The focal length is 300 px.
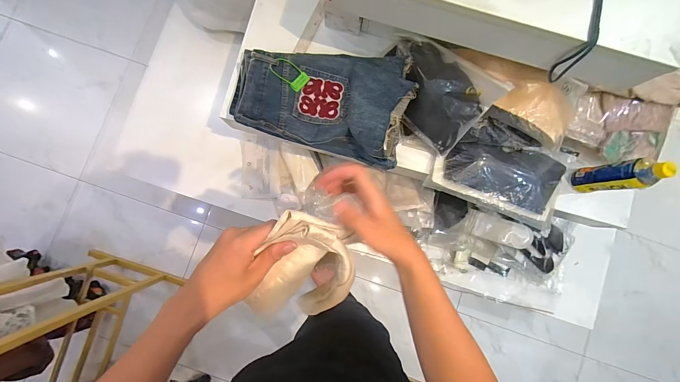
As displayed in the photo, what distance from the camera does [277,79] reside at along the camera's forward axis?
679 mm

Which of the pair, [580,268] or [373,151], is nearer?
[373,151]

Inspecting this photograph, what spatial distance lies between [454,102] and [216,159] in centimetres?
79.6

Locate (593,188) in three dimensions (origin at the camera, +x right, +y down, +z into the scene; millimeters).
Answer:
(611, -7, 713)

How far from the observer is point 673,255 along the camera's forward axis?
130.1 cm

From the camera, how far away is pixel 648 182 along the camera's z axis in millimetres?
602

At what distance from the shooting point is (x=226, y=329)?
1293 mm

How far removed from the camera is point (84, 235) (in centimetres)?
130.6

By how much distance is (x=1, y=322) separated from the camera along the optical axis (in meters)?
0.741

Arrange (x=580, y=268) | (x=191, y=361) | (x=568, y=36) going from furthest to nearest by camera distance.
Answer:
(x=191, y=361)
(x=580, y=268)
(x=568, y=36)

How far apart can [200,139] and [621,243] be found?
1846 millimetres

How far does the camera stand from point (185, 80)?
1.066 m

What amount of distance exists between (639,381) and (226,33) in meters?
2.228

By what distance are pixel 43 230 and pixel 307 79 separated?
4.727ft

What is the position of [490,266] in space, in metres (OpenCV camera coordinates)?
(0.515, 0.259, 1.009)

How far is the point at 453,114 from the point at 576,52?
22.8 centimetres

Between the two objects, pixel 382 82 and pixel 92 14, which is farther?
pixel 92 14

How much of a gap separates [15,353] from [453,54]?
1.343 meters

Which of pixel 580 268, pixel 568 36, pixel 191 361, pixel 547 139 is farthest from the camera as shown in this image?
pixel 191 361

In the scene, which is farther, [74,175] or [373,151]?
[74,175]

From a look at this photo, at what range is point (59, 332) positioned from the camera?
108.0cm

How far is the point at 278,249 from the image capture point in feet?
1.117

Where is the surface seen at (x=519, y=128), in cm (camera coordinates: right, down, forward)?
(39.5, -13.8, 65.1)
